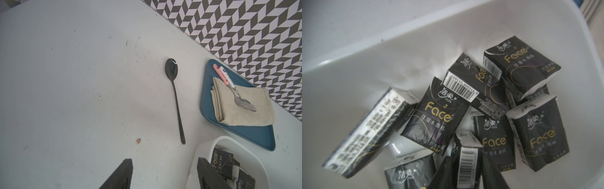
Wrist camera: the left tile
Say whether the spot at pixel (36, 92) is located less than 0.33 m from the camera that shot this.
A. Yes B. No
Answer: A.
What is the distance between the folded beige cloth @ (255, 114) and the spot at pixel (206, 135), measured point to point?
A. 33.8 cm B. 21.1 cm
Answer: B.
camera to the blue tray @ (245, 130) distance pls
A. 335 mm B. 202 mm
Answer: A.
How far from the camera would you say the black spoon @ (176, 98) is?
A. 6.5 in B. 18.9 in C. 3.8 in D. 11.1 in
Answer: D.
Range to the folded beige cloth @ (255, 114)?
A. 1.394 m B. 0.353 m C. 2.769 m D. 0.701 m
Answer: B.
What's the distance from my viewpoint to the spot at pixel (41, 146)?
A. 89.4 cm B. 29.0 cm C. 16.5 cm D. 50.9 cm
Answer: C.
